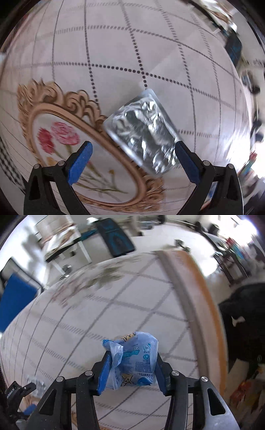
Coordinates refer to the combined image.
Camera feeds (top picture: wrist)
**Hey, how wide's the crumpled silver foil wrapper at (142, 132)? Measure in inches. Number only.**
2.7

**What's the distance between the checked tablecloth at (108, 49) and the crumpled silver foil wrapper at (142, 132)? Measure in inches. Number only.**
4.2

